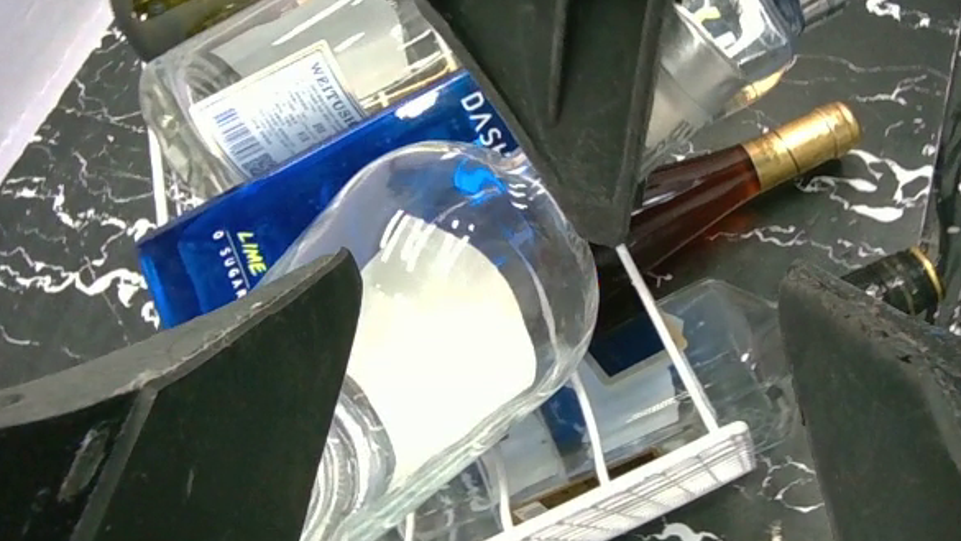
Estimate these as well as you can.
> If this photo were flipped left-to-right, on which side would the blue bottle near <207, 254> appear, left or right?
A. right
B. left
A.
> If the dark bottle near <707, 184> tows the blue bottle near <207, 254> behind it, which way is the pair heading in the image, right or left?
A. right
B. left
A.
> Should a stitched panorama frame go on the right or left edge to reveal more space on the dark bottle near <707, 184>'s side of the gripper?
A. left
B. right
B.
